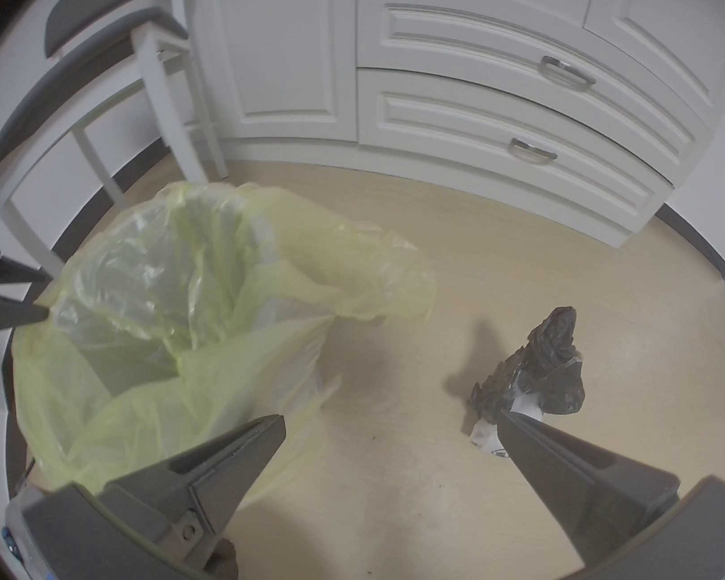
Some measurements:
[request] Give me the range from the camera to pixel 381,148.
a: 160 millimeters
b: 289 millimeters
c: 522 millimeters
[reply] c
[request] What's the z-distance of pixel 226,122 from the camera?
a: 837 millimeters
b: 551 millimeters
c: 239 millimeters
d: 363 millimeters
[reply] b
[request] Does pixel 532,133 sit beyond the 640 millimeters mark from the camera?
a: No
b: Yes
[reply] a
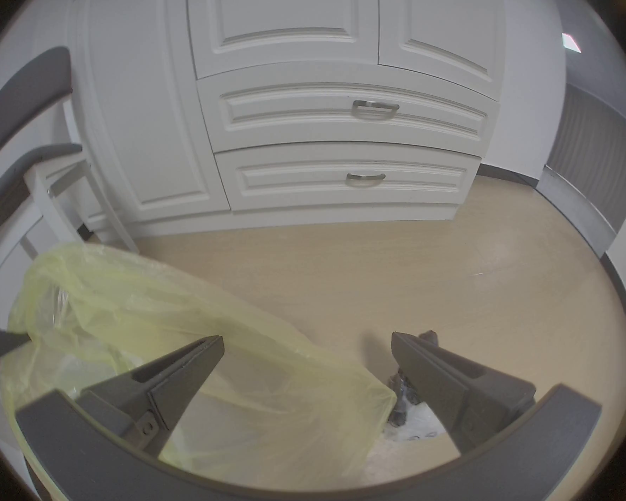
[request] Give me the range from the camera to pixel 346,321.
a: 369 millimeters
b: 620 millimeters
[reply] a
[request] What's the z-distance of pixel 380,171 from the camera?
a: 464 millimeters
b: 293 millimeters
[reply] a
[request] Does pixel 304,116 sit beyond the 200 millimeters mark from the camera?
a: Yes
b: No
[reply] a
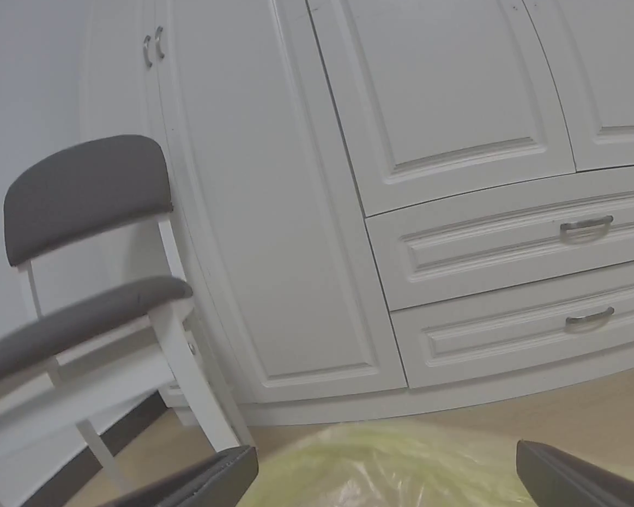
[request] Give me the range from the camera to pixel 171,403.
a: 813 millimeters
b: 1364 millimeters
[reply] a
[request] What's the z-distance of pixel 535,471 from the camera?
a: 27 millimeters
b: 53 millimeters
c: 104 millimeters
d: 204 millimeters
[reply] b
[request] Does pixel 313,161 sit beyond the 230 millimeters mark from the camera?
a: Yes
b: No
[reply] a
